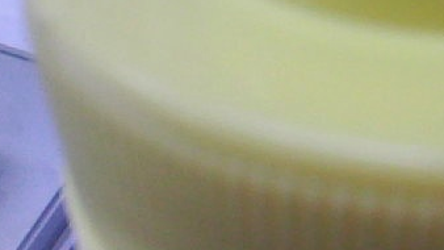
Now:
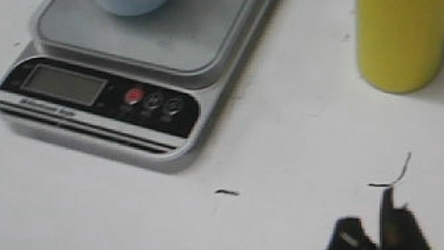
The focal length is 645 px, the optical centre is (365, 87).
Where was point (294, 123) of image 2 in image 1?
out of view
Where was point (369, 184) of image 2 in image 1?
out of view
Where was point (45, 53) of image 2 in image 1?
out of view
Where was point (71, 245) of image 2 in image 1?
out of view
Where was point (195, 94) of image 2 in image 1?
out of view
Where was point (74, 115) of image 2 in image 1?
out of view
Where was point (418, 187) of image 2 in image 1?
out of view
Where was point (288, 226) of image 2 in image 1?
out of view
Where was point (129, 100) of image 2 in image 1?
out of view
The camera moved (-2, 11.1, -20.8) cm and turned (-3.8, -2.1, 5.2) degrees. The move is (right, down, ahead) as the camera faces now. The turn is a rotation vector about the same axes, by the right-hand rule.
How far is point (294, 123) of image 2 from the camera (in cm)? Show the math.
In image 1: out of view, so can't triangulate
Estimated depth ≈ 44.9 cm
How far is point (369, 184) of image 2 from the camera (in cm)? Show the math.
In image 1: out of view, so can't triangulate
Estimated depth ≈ 42.3 cm
